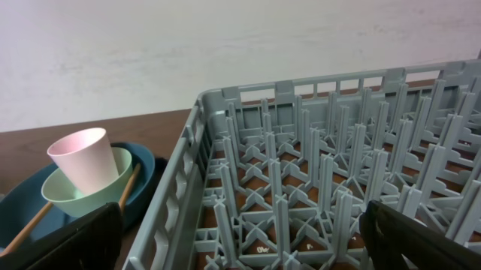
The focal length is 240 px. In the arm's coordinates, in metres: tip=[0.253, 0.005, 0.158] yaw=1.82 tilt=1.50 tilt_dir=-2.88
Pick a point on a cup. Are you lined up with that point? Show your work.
Cup: pixel (80, 154)
Spot straight below the gripper: below the picture
Offset right in the picture ≈ -0.217 m
Offset up in the picture ≈ 0.194 m
Picture right, in the arm's axes = (cos(yaw), sin(yaw)) = (cos(1.82), sin(1.82)) = (-0.247, 0.969)
Picture up, in the arm's axes = (-sin(yaw), cos(yaw)) = (-0.969, -0.247)
Move = offset right * picture right + offset up * picture up = -0.217 * (-0.247, 0.969) + 0.194 * (-0.969, -0.247) = (-0.134, -0.258) m
New position = tip + move = (0.253, 0.005) + (-0.134, -0.258) = (0.119, -0.253) m
Length of the move = sqrt((-0.134)^2 + (-0.258)^2) = 0.291 m
Lined up (within 0.02 m)? 0.291 >= 0.02, so no
